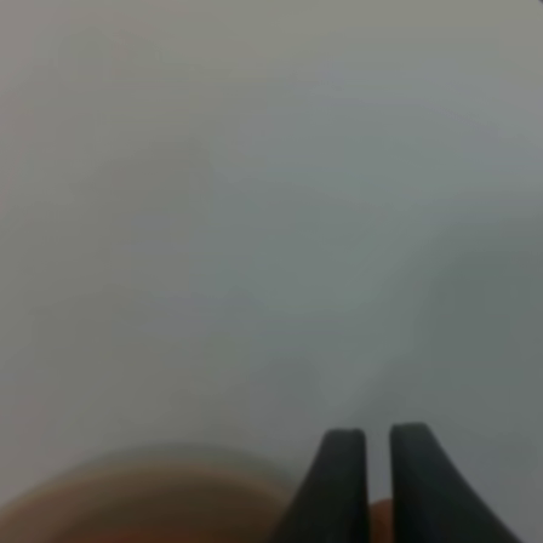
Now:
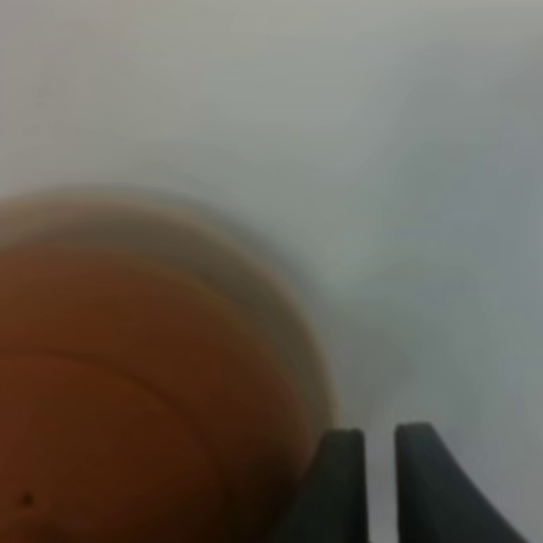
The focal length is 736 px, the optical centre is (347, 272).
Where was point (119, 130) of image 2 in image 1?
[259, 370]
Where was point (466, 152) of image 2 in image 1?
out of view
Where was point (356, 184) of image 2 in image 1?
[471, 424]
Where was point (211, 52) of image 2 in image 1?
[342, 301]
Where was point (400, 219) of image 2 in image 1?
[513, 460]
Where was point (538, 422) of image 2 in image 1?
out of view
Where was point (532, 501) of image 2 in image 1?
out of view
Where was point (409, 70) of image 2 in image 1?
[518, 319]
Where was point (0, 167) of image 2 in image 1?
[152, 405]
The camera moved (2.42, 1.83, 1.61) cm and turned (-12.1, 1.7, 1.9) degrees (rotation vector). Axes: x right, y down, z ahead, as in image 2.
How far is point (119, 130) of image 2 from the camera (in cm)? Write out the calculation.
Same point in image 1: (259, 370)
Lens distortion: small
With the camera's turn undone = (259, 370) rotated by (12.1, -1.7, -1.9) degrees = (238, 217)
Parallax in x = 238 - 119 = 119 px
Pixels from centre = 238 - 347 = -109 px
Depth = (focal length × move right - pixels from centre × move ahead) / parallax = (736 × 2.42 - (-109) × 1.61) / 119 = (1781.12 - (-175.49)) / 119 = 1956.61 / 119 = 16.4 cm
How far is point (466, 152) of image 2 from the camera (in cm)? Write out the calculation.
Same point in image 1: out of view, so can't triangulate
Depth by eye ≈ 18.2 cm
